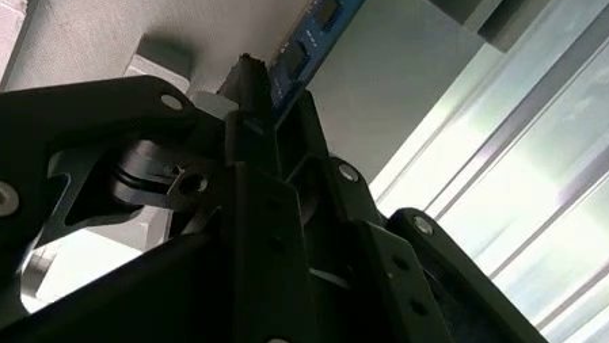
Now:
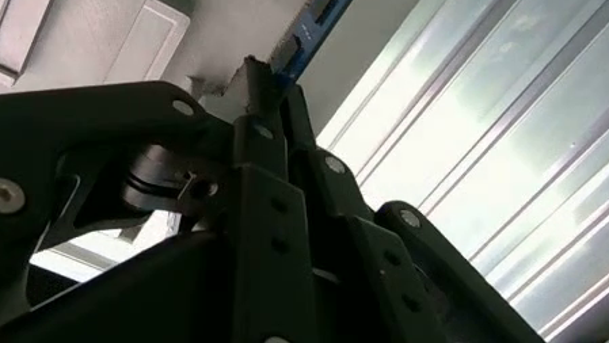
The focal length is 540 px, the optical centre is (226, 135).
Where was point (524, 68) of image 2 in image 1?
[603, 127]
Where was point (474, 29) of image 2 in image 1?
[544, 82]
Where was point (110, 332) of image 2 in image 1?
on the gripper
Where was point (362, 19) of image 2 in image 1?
[407, 75]
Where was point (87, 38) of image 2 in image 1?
hidden
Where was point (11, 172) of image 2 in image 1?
on the gripper
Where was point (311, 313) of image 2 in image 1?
on the gripper
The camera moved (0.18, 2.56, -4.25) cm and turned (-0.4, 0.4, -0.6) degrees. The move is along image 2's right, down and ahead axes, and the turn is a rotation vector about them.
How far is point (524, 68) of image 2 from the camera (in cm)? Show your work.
In image 1: (603, 127)
Lens distortion: too large to triangulate
Depth: about 22.3 cm
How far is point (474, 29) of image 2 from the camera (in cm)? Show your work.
In image 1: (544, 82)
Lens distortion: small
Without the rotation = (544, 82) rotated by (0.4, -0.4, 0.6) degrees = (540, 82)
Parallax in x = 540 - 474 = 66 px
Pixels from centre = 540 - 226 = 314 px
Depth = (focal length * move right - pixels from centre * move ahead) / parallax = (540 * 0.18 - 314 * (-4.25)) / 66 = (97.2 - (-1334.5)) / 66 = 1431.7 / 66 = 21.7 cm
